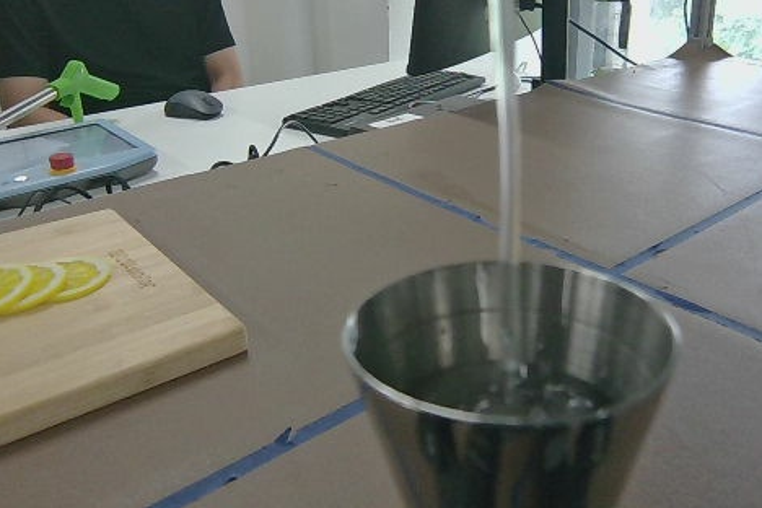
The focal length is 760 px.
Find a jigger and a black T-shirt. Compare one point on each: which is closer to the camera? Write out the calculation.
Jigger: pixel (471, 458), depth ≈ 16.0 cm
Black T-shirt: pixel (142, 23), depth ≈ 162.6 cm
Comparison: 16.0 < 162.6
Answer: jigger
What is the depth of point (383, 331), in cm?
18.2
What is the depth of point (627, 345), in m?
0.192
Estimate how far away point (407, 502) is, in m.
0.185
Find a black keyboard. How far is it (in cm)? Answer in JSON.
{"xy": [345, 116], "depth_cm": 124.1}
